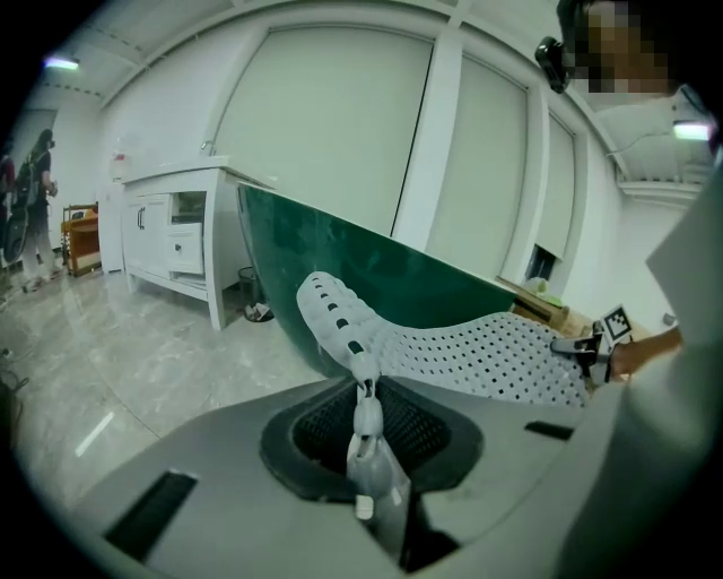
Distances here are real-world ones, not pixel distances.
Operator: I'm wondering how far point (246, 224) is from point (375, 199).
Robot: approx 88.5 cm
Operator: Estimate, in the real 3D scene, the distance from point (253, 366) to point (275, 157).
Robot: 127.2 cm or so.
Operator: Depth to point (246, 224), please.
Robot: The depth is 37.8 cm.
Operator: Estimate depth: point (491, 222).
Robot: Close to 108.8 cm.
